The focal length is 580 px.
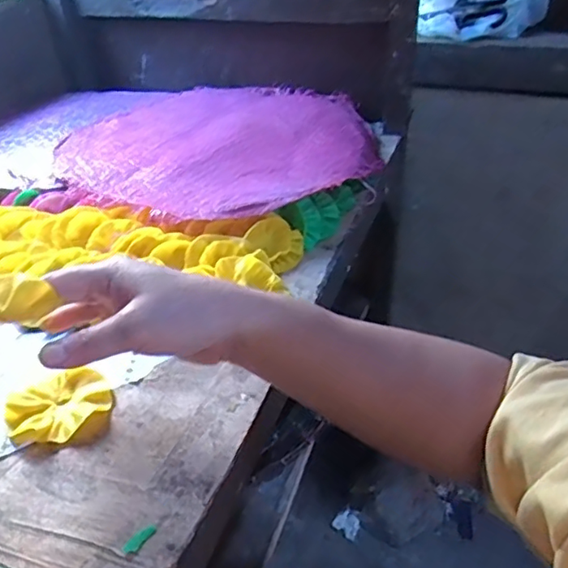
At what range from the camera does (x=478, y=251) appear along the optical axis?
3.185ft

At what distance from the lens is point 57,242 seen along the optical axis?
51.8 cm

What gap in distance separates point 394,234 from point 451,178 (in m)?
0.120

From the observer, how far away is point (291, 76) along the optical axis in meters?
0.835

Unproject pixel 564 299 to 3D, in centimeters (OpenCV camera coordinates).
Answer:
(44.8, 2.4, 93.3)

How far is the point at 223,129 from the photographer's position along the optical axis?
2.342 feet

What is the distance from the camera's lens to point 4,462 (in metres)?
0.368

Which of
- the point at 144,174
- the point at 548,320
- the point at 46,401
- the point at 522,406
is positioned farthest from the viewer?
the point at 548,320

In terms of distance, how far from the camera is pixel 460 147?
91.5 cm

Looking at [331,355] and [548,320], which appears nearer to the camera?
[331,355]

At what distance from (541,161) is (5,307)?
0.773 m

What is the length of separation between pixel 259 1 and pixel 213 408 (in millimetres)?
588

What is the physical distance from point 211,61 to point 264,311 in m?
0.650

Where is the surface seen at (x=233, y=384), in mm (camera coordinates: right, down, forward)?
(-37, 72, 416)

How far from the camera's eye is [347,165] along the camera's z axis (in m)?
0.639

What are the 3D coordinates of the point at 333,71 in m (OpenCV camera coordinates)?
(0.069, -0.294, 0.796)

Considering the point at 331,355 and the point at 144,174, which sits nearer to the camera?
the point at 331,355

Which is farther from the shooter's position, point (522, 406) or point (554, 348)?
point (554, 348)

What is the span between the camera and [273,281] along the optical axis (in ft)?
1.629

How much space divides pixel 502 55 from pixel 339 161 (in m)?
0.283

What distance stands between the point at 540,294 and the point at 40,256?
0.785m

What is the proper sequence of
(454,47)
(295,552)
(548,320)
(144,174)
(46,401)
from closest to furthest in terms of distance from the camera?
(46,401)
(144,174)
(454,47)
(548,320)
(295,552)

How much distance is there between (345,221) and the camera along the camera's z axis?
0.598 meters
